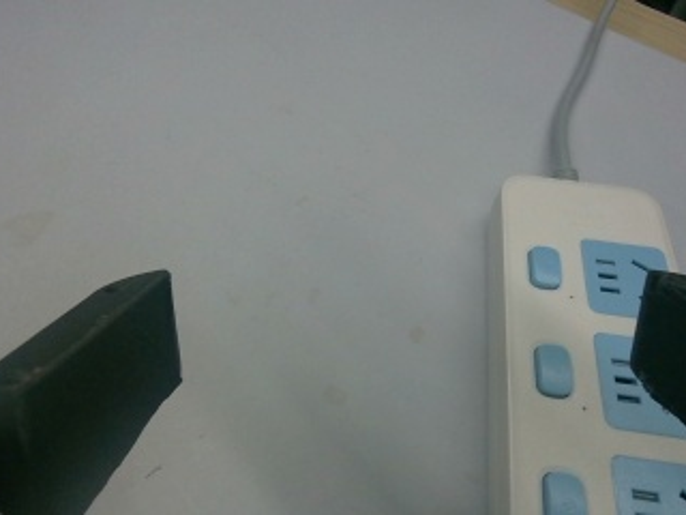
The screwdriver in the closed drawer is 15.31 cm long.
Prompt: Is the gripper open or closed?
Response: The gripper is open, with a wide gap between its two jaws.

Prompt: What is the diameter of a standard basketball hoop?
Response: A standard basketball hoop is 18 inches, or about 46 cm, in diameter.

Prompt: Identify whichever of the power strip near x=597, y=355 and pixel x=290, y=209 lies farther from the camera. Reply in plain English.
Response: The more distant is pixel x=290, y=209.

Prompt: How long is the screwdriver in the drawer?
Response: 15.31 cm

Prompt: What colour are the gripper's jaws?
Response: The jaws are a very dark, nearly black colour.

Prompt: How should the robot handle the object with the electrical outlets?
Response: Grip it by its plastic sides, keep the jaws out of the socket slots, and avoid pulling on the cord.

